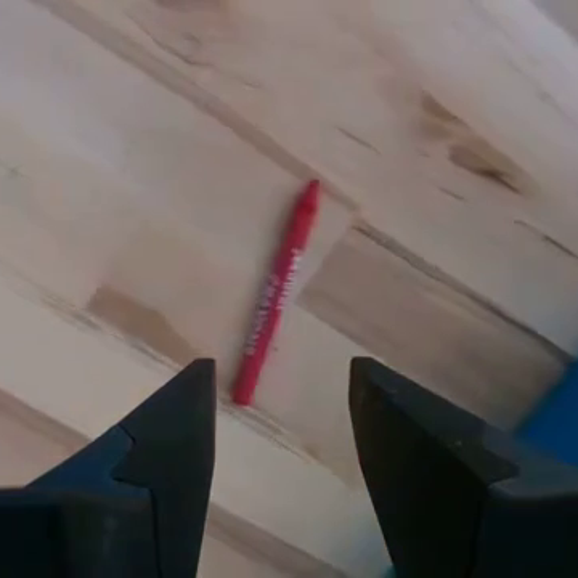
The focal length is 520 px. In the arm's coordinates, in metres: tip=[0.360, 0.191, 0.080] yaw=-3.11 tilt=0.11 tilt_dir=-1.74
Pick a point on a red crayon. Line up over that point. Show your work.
Red crayon: at (302, 219)
Where the gripper would land: (262, 282)
Error right in the image ≈ 0.014 m
Error up in the image ≈ 0.024 m
Image right, in the arm's axes = (cos(yaw), sin(yaw)) = (cos(-3.11), sin(-3.11)) = (-1.000, -0.032)
Image up, in the arm's axes = (-sin(yaw), cos(yaw)) = (0.032, -1.000)
Move = error right · image right + error up · image up = 0.014 · (-1.000, -0.032) + 0.024 · (0.032, -1.000) = (-0.013, -0.024) m
New position = tip + move = (0.360, 0.191) + (-0.013, -0.024) = (0.347, 0.167) m
Length of the move = √((-0.013)² + (-0.024)²) = 0.027 m
Lined up to begin with (within 0.02 m)? 0.027 ≥ 0.02, so no
